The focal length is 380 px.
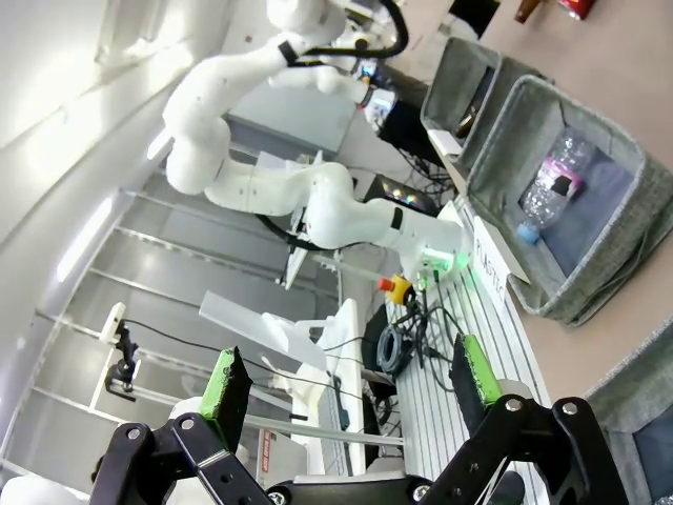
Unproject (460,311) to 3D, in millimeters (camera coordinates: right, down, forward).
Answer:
(267, 118, 831)

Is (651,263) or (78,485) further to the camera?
(78,485)

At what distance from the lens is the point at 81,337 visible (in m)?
2.428

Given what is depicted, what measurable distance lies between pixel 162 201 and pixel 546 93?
12.611 ft

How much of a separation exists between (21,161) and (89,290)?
1.387 metres

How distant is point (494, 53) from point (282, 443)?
1188mm

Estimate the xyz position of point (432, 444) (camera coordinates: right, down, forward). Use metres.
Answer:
(0.203, 0.412, 0.769)

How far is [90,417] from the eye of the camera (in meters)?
2.122

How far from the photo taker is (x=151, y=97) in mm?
3180

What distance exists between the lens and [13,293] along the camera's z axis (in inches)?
72.13

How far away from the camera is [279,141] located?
16.306ft

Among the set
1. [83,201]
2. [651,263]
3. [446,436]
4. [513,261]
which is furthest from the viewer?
[83,201]

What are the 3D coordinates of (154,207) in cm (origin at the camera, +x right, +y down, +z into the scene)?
(-190.7, -52.8, 353.6)

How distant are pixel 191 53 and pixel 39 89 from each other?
8.177 ft

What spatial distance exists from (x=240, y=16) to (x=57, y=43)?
126.06 inches

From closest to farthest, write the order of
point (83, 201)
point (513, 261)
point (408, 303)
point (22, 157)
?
point (513, 261)
point (408, 303)
point (22, 157)
point (83, 201)

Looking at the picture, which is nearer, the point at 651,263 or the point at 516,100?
the point at 651,263

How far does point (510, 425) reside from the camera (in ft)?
0.279

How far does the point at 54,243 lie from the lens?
7.499ft

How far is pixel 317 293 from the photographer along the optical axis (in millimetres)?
3585

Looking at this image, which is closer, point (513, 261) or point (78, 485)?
point (513, 261)

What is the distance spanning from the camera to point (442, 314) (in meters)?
0.889

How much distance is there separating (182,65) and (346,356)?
12.519 feet
